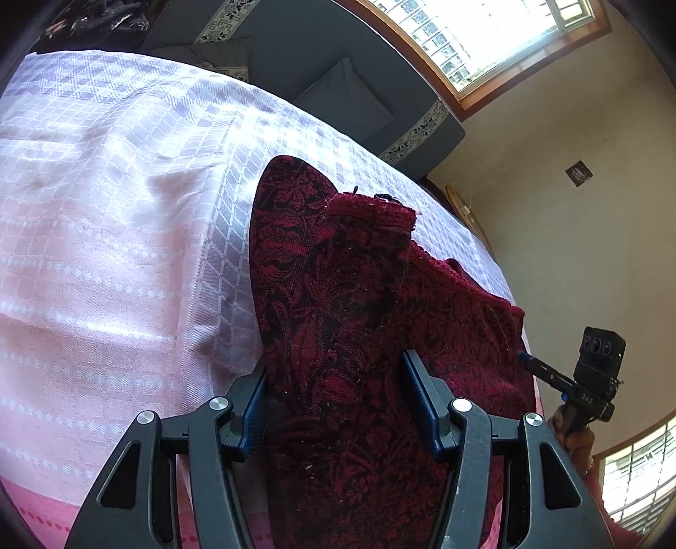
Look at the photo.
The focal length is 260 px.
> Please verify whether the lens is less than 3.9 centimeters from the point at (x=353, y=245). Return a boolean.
False
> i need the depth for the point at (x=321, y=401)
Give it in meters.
About 0.076 meters.
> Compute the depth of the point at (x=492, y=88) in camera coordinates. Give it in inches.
About 38.7 inches.
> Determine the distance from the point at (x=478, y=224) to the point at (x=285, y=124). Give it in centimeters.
About 162.1 centimeters.
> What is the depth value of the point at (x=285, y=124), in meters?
About 0.236 meters.
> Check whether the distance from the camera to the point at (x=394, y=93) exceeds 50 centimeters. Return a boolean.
True
